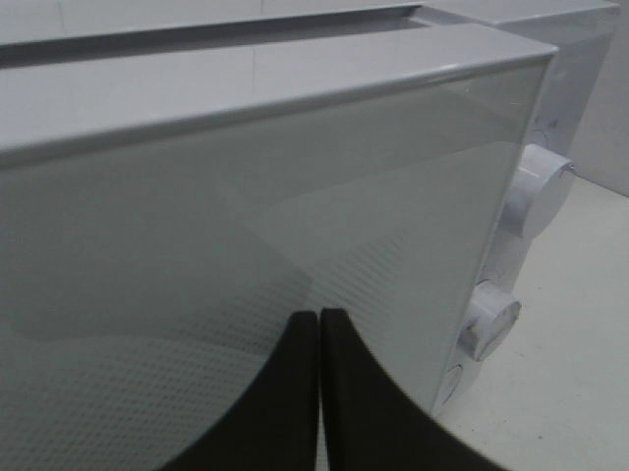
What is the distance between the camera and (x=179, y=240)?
8.9cm

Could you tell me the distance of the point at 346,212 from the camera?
0.115 metres

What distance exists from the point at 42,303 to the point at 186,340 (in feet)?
0.102

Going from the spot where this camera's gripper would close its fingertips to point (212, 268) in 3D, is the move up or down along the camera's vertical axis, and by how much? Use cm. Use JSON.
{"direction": "up", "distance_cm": 2.1}

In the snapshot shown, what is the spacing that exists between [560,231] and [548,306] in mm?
130

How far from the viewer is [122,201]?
79 mm

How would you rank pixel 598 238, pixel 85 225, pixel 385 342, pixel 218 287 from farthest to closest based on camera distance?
pixel 598 238 → pixel 385 342 → pixel 218 287 → pixel 85 225

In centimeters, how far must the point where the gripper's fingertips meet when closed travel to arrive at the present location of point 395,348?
5.7

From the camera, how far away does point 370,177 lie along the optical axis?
0.373ft

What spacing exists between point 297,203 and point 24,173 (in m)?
0.051

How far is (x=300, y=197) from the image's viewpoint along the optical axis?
10.3cm

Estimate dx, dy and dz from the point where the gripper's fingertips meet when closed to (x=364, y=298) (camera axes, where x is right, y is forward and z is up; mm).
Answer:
(15, 18, 8)

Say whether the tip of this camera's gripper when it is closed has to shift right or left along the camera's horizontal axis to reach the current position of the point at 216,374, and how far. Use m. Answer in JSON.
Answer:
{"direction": "left", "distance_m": 0.022}

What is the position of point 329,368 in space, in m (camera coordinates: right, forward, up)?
(0.003, 0.091, -0.029)

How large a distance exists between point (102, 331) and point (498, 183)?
12.3 centimetres

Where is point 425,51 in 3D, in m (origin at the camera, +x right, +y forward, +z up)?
(0.028, 0.119, 0.040)

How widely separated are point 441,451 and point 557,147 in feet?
0.646

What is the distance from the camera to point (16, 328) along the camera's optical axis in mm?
78

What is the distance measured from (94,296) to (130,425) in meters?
0.036

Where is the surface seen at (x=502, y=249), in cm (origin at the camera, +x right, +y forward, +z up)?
(9.4, 24.0, -1.8)

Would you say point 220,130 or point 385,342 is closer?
point 220,130

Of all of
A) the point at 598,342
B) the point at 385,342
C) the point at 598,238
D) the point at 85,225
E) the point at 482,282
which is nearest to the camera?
the point at 85,225

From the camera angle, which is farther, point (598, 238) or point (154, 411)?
point (598, 238)

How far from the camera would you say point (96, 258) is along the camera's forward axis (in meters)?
0.081

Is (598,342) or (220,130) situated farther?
(598,342)

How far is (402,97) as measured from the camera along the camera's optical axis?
108 mm

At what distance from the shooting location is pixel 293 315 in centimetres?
11.3
